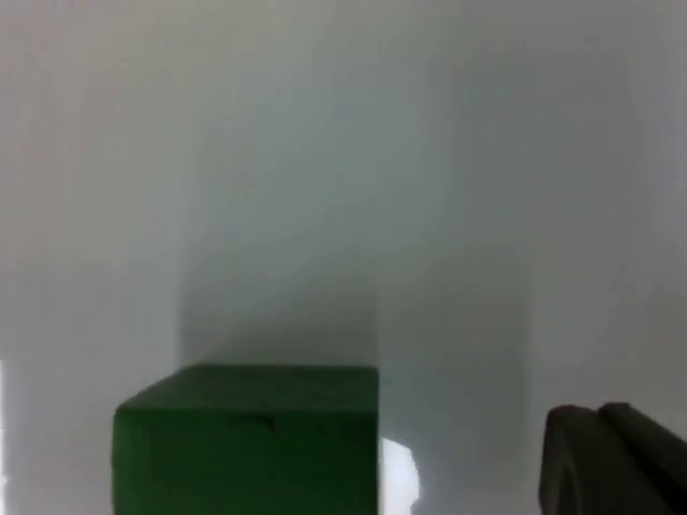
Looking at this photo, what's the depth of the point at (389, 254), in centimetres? 16.8 centimetres
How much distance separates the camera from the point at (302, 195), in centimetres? 17.1 centimetres
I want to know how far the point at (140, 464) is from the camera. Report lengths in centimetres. 12.2 centimetres
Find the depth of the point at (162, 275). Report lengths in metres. 0.173 metres
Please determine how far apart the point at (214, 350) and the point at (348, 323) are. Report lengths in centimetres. 3.6 centimetres
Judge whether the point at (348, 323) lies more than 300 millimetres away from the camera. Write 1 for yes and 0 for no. 0
